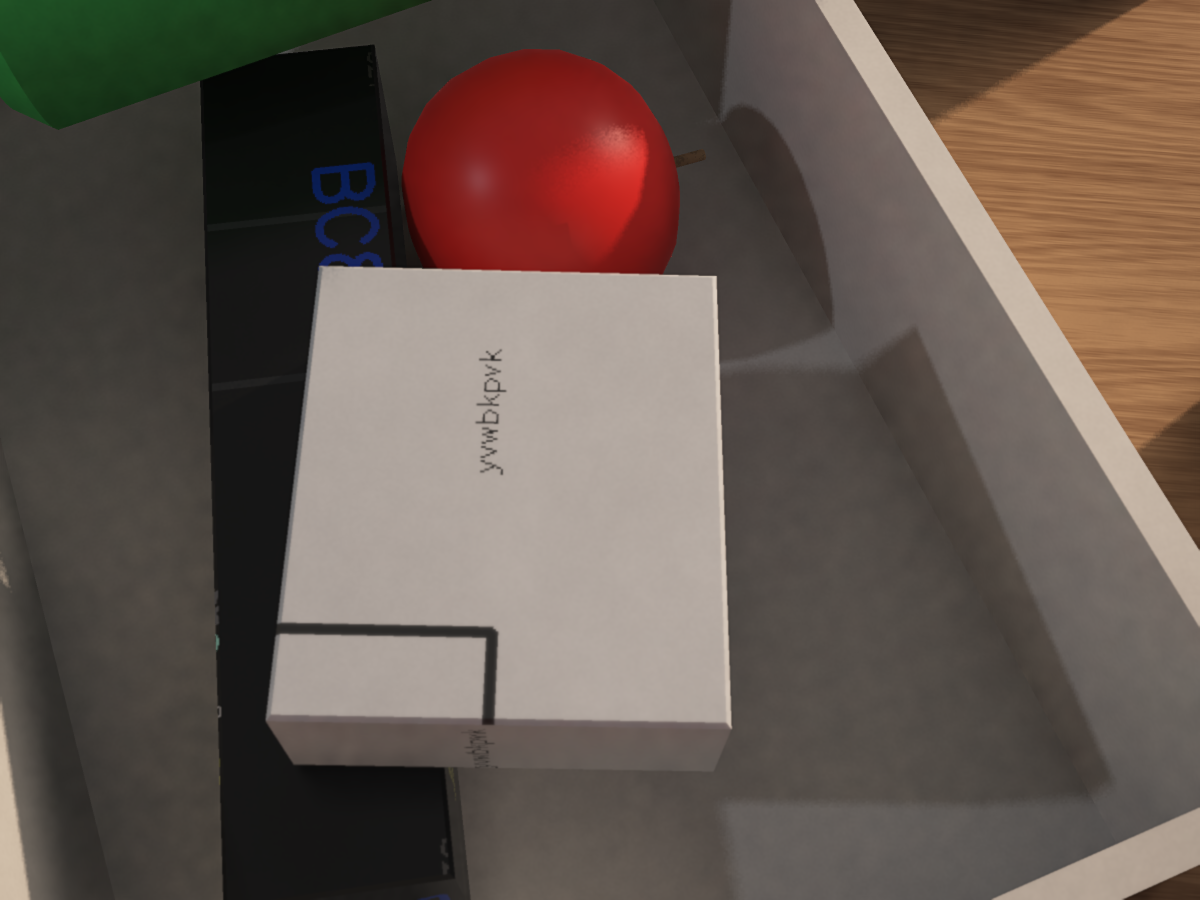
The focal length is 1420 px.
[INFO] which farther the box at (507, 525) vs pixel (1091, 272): Pixel (1091, 272)
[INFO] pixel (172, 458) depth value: 31.4 cm
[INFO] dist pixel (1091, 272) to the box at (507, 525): 18.3 cm
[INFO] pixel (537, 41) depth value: 36.7 cm
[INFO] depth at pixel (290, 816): 23.8 cm
